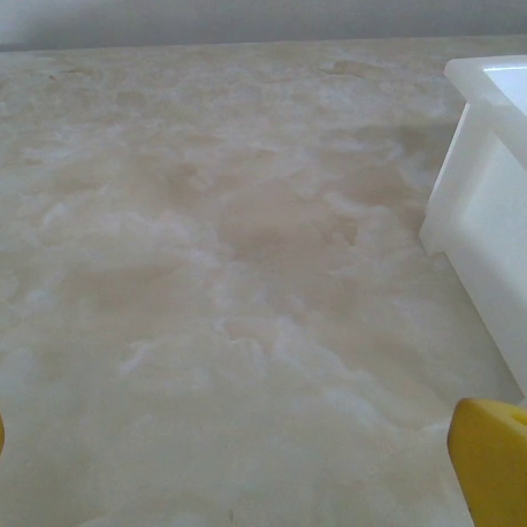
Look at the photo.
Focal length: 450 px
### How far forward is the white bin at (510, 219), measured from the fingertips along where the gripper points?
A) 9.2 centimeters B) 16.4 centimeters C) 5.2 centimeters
A

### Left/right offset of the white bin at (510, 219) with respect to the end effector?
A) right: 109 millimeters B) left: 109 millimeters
A

